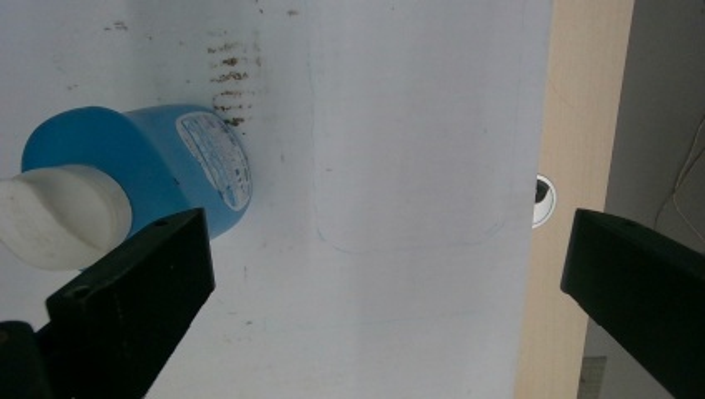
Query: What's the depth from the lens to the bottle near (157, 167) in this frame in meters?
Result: 0.139 meters
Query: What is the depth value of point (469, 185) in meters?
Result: 0.323 meters
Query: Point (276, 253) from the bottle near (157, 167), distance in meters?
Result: 0.188 meters
